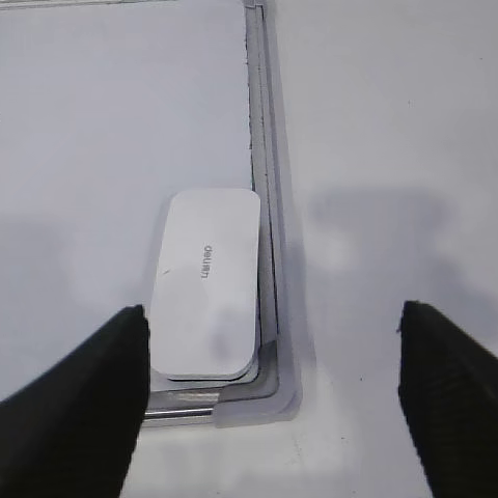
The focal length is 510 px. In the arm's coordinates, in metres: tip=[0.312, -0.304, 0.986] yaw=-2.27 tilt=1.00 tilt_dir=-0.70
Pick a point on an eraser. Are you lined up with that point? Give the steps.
Eraser: pixel (204, 280)
Going straight down, the gripper lands at: (268, 464)
Gap right in the image ~ -0.036 m
Gap up in the image ~ 0.098 m
Image right, in the arm's axes = (cos(yaw), sin(yaw)) = (cos(-2.27), sin(-2.27)) = (-0.644, -0.765)
Image up, in the arm's axes = (-sin(yaw), cos(yaw)) = (0.765, -0.644)
Move = gap right * image right + gap up * image up = -0.036 * (-0.644, -0.765) + 0.098 * (0.765, -0.644) = (0.098, -0.036) m
New position = tip + move = (0.312, -0.304) + (0.098, -0.036) = (0.410, -0.340) m
Length of the move = sqrt(0.098**2 + (-0.036)**2) = 0.104 m
Lined up (within 0.02 m)? 0.104 >= 0.02, so no
